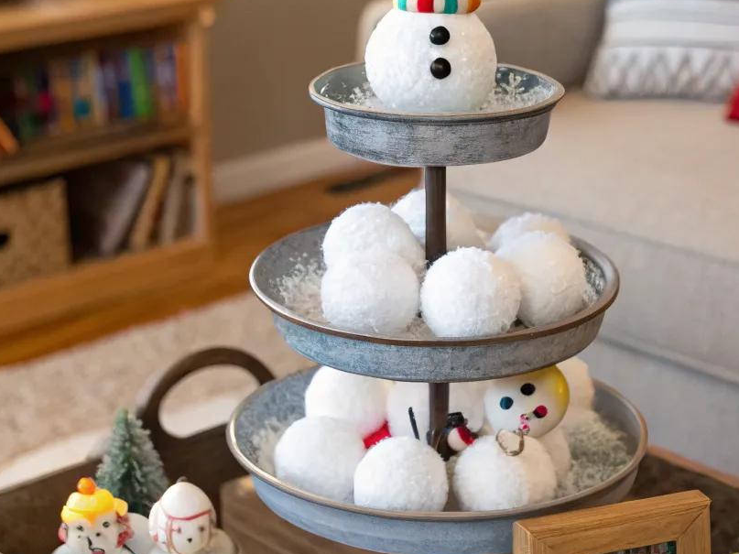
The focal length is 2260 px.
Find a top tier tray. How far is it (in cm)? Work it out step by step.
Pixel: (437, 133)
Opposite edges: (327, 122), (549, 122)
Apparent size = 549 - 327 = 222 px
True size ≈ 16.9 cm
Depth = focal length × true size / apparent size = 2260 × 16.9 / 222 = 172.0 cm
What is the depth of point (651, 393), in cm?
263.8
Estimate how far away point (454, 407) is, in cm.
185.9
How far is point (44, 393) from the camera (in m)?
3.10
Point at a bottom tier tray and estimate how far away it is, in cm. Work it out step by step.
Pixel: (408, 525)
Opposite edges: (245, 469), (622, 497)
Apparent size = √((622 - 245)² + (497 - 469)²) = 378 px
True size ≈ 30.0 cm
Depth = focal length × true size / apparent size = 2260 × 30.0 / 378 = 179.4 cm
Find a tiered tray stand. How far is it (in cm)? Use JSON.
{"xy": [427, 355], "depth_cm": 172.3}
